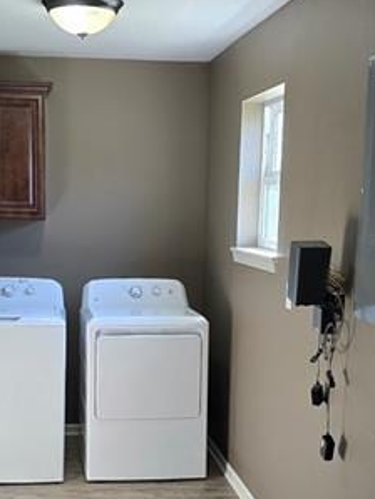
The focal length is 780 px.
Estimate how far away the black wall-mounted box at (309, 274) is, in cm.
256.8
